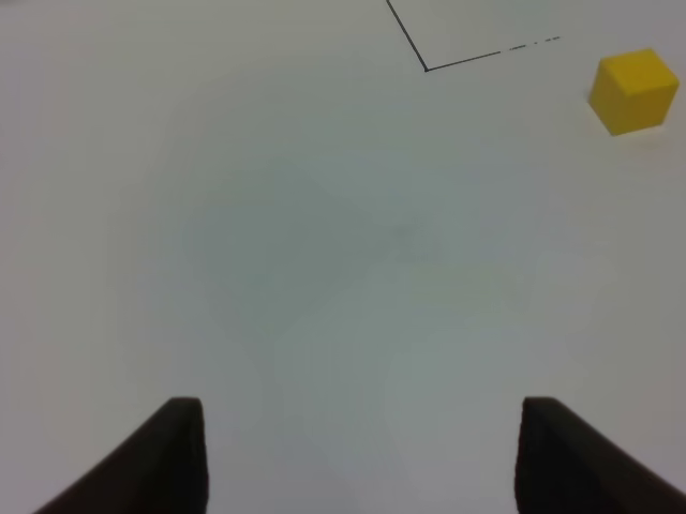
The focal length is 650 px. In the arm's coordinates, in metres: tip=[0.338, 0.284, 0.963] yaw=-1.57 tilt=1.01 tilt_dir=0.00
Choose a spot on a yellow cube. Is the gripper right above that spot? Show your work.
Yellow cube: pixel (635, 88)
Where the gripper would land: below the picture
Error right in the picture ≈ 0.200 m
Error up in the picture ≈ 0.313 m
Picture right, in the arm's axes = (cos(yaw), sin(yaw)) = (cos(-1.57), sin(-1.57)) = (0.001, -1.000)
Picture up, in the arm's axes = (-sin(yaw), cos(yaw)) = (1.000, 0.001)
Move = error right × picture right + error up × picture up = 0.200 × (0.001, -1.000) + 0.313 × (1.000, 0.001) = (0.313, -0.200) m
New position = tip + move = (0.338, 0.284) + (0.313, -0.200) = (0.651, 0.084) m
Length of the move = √(0.313² + (-0.200)²) = 0.371 m
Lined up (within 0.02 m)? 0.371 ≥ 0.02, so no
